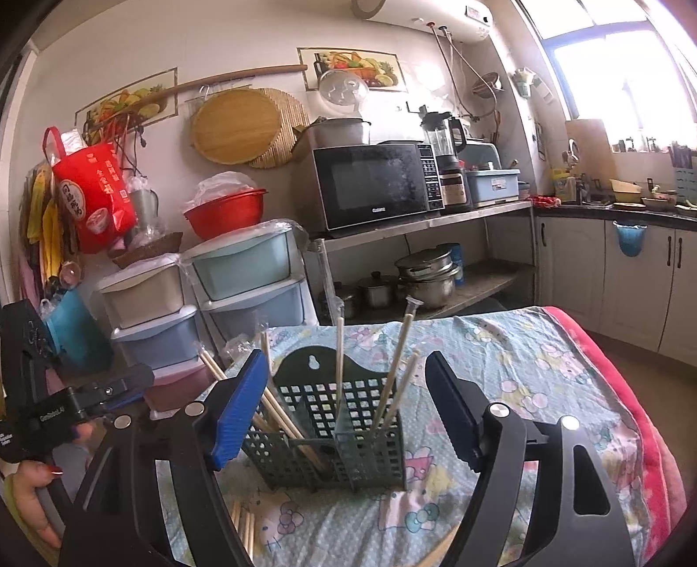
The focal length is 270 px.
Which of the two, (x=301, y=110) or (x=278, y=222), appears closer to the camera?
(x=278, y=222)

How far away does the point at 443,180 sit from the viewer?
96.0 centimetres

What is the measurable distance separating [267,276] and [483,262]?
1258 millimetres

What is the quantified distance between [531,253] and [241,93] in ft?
5.396

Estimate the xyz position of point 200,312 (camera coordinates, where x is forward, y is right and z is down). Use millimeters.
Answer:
(761, -468, 89)

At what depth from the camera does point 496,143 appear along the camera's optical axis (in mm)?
1414

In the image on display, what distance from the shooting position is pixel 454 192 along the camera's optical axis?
96.6 centimetres

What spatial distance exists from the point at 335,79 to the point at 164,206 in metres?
0.958

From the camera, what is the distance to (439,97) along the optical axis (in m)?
1.280

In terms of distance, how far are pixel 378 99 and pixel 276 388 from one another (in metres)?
1.393

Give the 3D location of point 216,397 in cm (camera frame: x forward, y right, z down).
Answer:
(7.9, -4.5, 3.9)

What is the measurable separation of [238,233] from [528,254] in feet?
4.678

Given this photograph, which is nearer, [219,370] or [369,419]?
[219,370]

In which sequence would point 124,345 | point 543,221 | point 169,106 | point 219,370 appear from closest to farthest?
point 219,370, point 124,345, point 169,106, point 543,221

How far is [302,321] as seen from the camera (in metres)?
0.869

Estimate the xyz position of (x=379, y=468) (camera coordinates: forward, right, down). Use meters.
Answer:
(0.228, 0.032, 0.188)

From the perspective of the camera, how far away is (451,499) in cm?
19.5

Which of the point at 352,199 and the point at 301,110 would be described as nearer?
the point at 352,199

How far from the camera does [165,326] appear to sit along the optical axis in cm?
67.1

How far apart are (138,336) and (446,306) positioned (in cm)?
110.7

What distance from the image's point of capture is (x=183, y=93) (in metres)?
0.794

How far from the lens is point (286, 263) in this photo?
0.819 meters

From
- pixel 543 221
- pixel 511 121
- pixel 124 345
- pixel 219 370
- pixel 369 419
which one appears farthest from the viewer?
pixel 511 121
